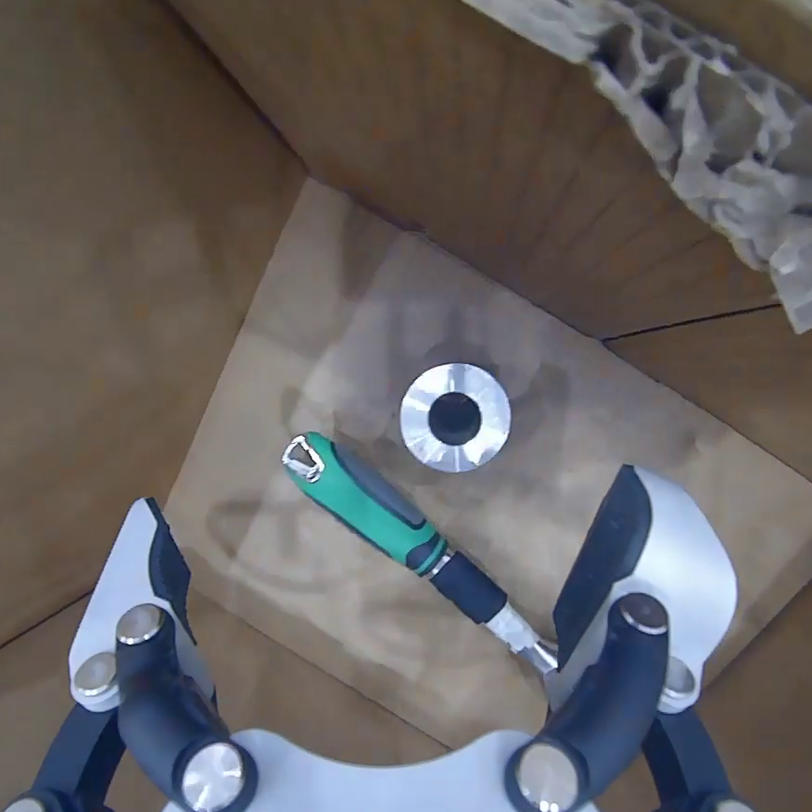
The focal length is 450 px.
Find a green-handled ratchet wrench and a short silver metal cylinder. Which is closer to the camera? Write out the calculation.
Green-handled ratchet wrench: pixel (323, 471), depth ≈ 20.4 cm
Short silver metal cylinder: pixel (455, 412), depth ≈ 16.8 cm
Depths: 16.8 < 20.4
Closer to the camera: short silver metal cylinder
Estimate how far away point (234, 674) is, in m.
0.22
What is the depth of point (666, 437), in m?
0.20
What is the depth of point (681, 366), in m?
0.15
